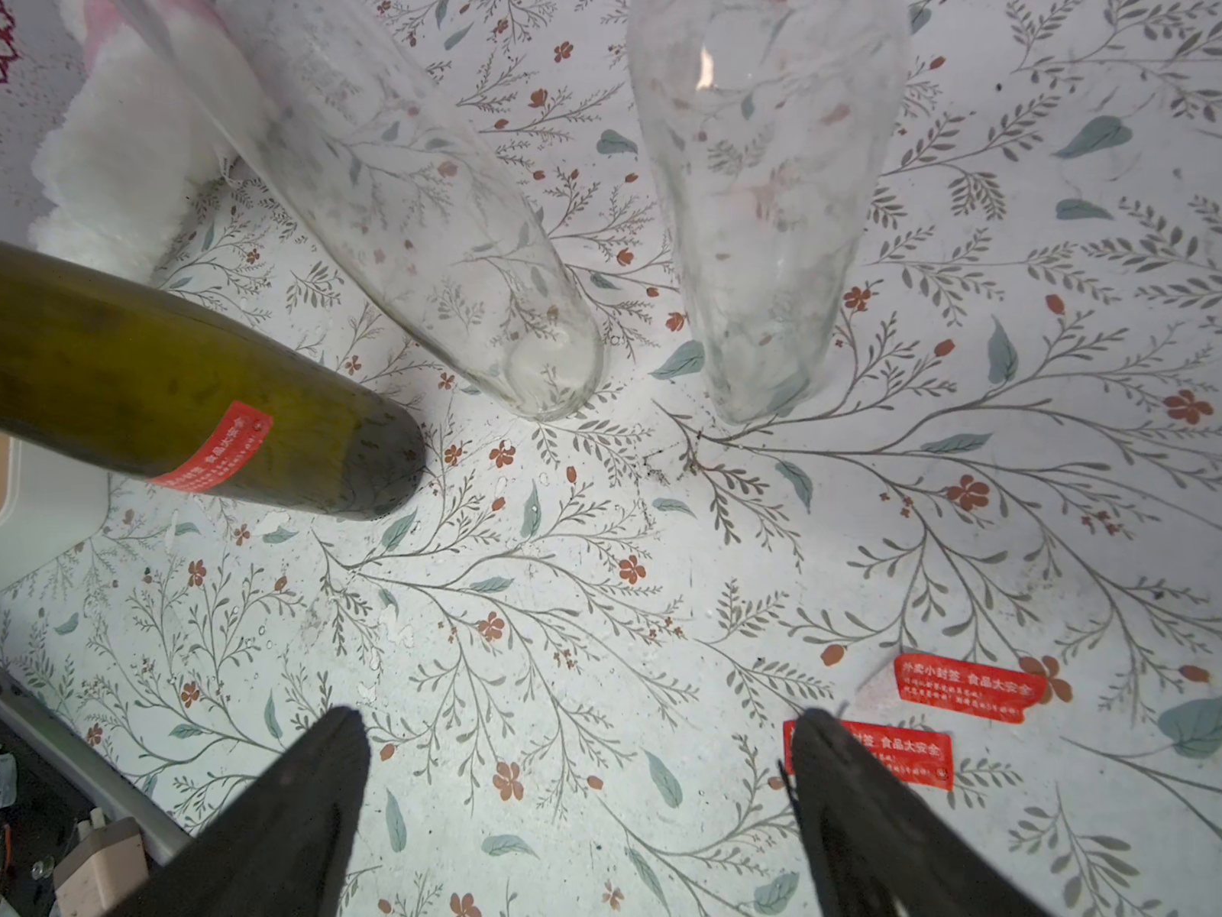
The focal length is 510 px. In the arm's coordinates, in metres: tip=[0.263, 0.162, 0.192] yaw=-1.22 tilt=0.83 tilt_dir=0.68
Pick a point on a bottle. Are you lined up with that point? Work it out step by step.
Bottle: pixel (82, 361)
Going straight down, the gripper lands at: (699, 668)
Error right in the picture ≈ -0.184 m
Error up in the picture ≈ 0.099 m
Picture right, in the arm's axes = (cos(yaw), sin(yaw)) = (cos(-1.22), sin(-1.22)) = (0.344, -0.939)
Picture up, in the arm's axes = (-sin(yaw), cos(yaw)) = (0.939, 0.344)
Move = error right · picture right + error up · picture up = -0.184 · (0.344, -0.939) + 0.099 · (0.939, 0.344) = (0.030, 0.207) m
New position = tip + move = (0.263, 0.162) + (0.030, 0.207) = (0.293, 0.369) m
Length of the move = √(0.030² + 0.207²) = 0.209 m
Lined up (within 0.02 m)? 0.209 ≥ 0.02, so no
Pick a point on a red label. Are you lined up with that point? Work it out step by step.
Red label: pixel (245, 425)
Going straight down, the gripper lands at: (699, 668)
Error right in the picture ≈ -0.171 m
Error up in the picture ≈ 0.094 m
Picture right, in the arm's axes = (cos(yaw), sin(yaw)) = (cos(-1.22), sin(-1.22)) = (0.344, -0.939)
Picture up, in the arm's axes = (-sin(yaw), cos(yaw)) = (0.939, 0.344)
Move = error right · picture right + error up · picture up = -0.171 · (0.344, -0.939) + 0.094 · (0.939, 0.344) = (0.029, 0.193) m
New position = tip + move = (0.263, 0.162) + (0.029, 0.193) = (0.292, 0.355) m
Length of the move = √(0.029² + 0.193²) = 0.195 m
Lined up (within 0.02 m)? 0.195 ≥ 0.02, so no
